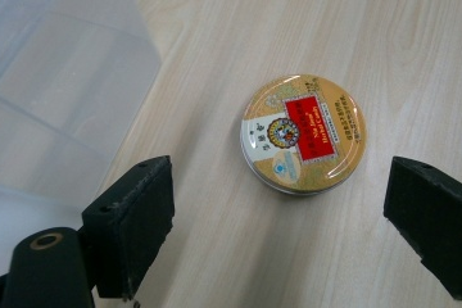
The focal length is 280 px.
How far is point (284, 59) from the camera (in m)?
0.197
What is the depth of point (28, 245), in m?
0.061
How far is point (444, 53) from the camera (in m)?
0.197
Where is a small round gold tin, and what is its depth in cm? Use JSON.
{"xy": [304, 134], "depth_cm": 15.4}
